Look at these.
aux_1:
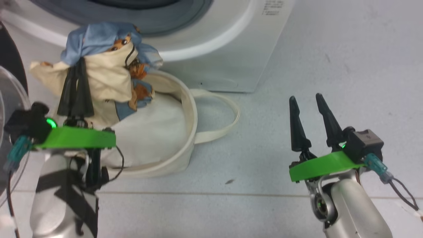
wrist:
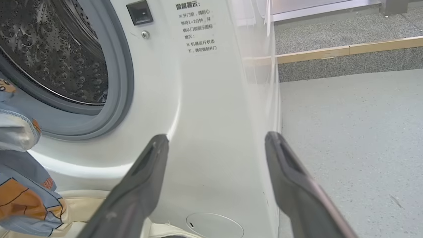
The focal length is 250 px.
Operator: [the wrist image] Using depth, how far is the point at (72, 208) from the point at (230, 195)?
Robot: about 31.6 centimeters
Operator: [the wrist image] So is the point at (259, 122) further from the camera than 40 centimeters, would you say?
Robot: nope
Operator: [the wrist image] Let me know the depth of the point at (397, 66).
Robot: about 82.6 centimeters
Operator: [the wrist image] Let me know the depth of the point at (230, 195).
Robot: about 38.5 centimeters
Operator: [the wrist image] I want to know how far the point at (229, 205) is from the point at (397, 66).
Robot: about 81.6 centimeters
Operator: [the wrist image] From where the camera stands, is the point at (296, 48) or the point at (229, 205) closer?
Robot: the point at (229, 205)
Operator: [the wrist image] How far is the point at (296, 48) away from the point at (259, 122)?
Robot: about 70.5 centimeters
